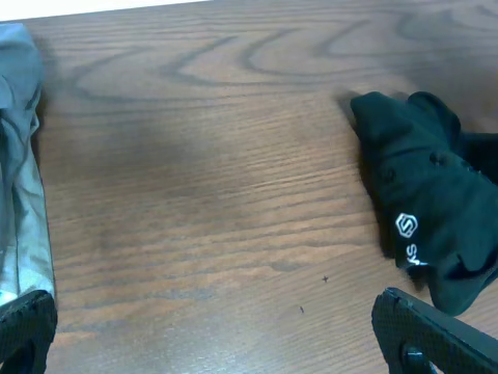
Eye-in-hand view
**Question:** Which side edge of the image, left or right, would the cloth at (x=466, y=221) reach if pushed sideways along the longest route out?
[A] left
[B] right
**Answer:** [A] left

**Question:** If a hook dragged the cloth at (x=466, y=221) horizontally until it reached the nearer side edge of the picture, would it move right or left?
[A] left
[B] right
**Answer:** [B] right

